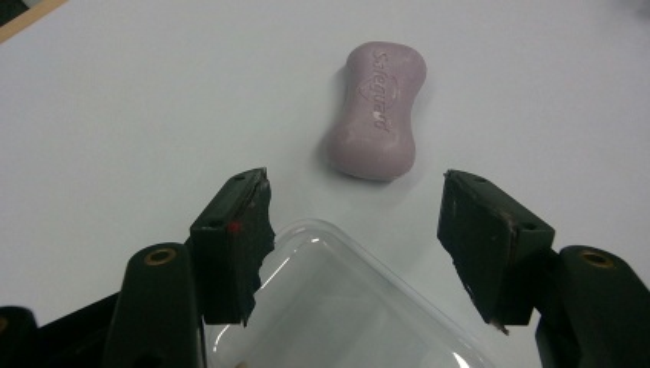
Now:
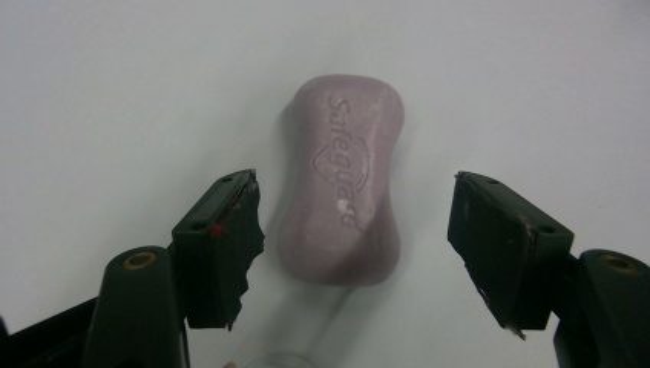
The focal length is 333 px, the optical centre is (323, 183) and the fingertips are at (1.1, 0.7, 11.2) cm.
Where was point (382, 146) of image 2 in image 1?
[408, 85]
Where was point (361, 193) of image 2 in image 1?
[390, 110]
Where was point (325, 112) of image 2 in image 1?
[370, 59]
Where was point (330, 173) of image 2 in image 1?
[370, 95]
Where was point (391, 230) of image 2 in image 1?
[409, 138]
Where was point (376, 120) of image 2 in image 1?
[405, 67]
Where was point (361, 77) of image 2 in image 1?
[396, 43]
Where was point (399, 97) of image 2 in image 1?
[423, 59]
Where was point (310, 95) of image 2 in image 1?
[360, 50]
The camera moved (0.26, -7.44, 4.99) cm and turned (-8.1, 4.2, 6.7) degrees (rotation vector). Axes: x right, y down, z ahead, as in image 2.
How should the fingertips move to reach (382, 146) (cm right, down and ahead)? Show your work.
Match in image 1: (408, 85)
Lens distortion: small
Without the rotation = (408, 85) rotated by (8.1, -4.2, -6.7) degrees = (371, 25)
Shift in y = 25 − 146 = -121 px
Pixels from centre = 25 − 183 = -158 px
Depth = (focal length × move down − pixels from centre × move ahead) / shift = (333 × (-7.44) − (-158) × 4.99) / (-121) = (-2477.52 − (-788.42)) / (-121) = -1689.1 / (-121) = 14.0 cm
Right of the camera = (x − centre x) × depth / focal length = (382 − 323) × 14.0 / 333 = 2.5 cm
Down from the camera = (y − centre y) × depth / focal length = (146 − 183) × 14.0 / 333 = -1.6 cm
Offset = (right, down, depth) − fingertips = (2.5, -1.6, 14.0) − (1.1, 0.7, 11.2) = (1.4, -2.3, 2.8) cm
If I closed now, would that point be between the fingertips? no
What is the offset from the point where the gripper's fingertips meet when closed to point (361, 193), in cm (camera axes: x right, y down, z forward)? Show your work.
Match in image 1: (390, 110)
Lens distortion: small
Without the rotation = (390, 110) rotated by (8.1, -4.2, -6.7) degrees = (355, 54)
Shift in y = 54 − 193 = -139 px
Pixels from centre = 54 − 183 = -129 px
Depth = (focal length × move down − pixels from centre × move ahead) / shift = (333 × (-7.44) − (-129) × 4.99) / (-139) = (-2477.52 − (-643.71)) / (-139) = -1833.81 / (-139) = 13.2 cm
Right of the camera = (x − centre x) × depth / focal length = (361 − 323) × 13.2 / 333 = 1.5 cm
Down from the camera = (y − centre y) × depth / focal length = (193 − 183) × 13.2 / 333 = 0.4 cm
Offset = (right, down, depth) − fingertips = (1.5, 0.4, 13.2) − (1.1, 0.7, 11.2) = (0.4, -0.3, 2.0) cm
If I closed now, would that point be between the fingertips? no
